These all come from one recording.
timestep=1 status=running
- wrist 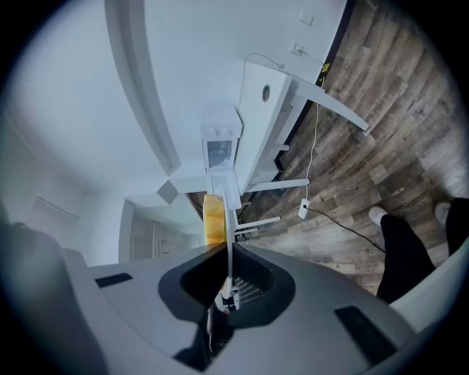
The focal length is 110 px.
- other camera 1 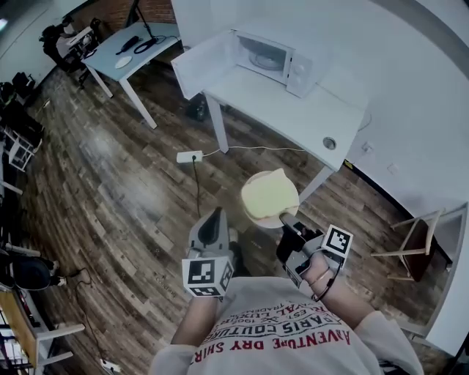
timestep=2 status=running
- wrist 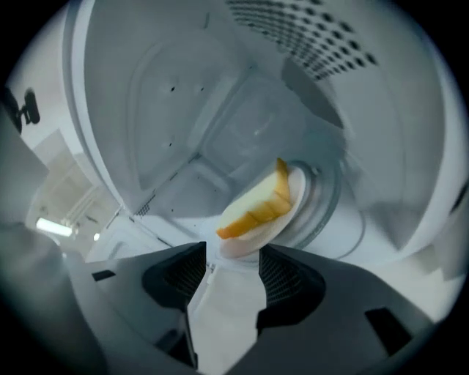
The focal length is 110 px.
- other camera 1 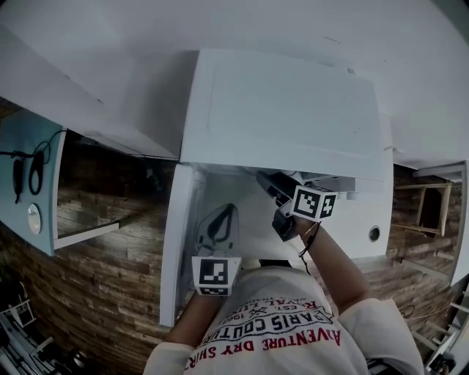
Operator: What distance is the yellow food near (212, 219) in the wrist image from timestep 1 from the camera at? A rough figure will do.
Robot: Roughly 0.1 m
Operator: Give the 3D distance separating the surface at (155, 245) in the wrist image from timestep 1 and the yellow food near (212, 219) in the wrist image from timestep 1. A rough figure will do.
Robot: Roughly 3.7 m
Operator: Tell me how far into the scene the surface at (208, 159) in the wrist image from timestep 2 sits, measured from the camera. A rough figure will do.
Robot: Roughly 0.3 m
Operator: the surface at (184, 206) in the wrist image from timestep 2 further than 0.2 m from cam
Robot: Yes
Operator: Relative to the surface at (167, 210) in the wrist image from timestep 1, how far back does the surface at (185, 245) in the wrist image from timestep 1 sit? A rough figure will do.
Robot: Roughly 2.4 m
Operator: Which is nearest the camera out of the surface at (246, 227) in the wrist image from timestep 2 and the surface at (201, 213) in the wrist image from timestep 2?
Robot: The surface at (246, 227) in the wrist image from timestep 2
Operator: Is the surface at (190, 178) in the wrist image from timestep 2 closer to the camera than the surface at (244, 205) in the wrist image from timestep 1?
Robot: Yes
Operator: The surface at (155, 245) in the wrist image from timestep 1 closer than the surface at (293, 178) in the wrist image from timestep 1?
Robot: No
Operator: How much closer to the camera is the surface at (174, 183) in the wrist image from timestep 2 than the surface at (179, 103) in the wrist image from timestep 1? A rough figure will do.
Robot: 0.4 m
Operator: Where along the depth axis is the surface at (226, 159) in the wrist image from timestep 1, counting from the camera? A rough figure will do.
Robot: Roughly 0.9 m
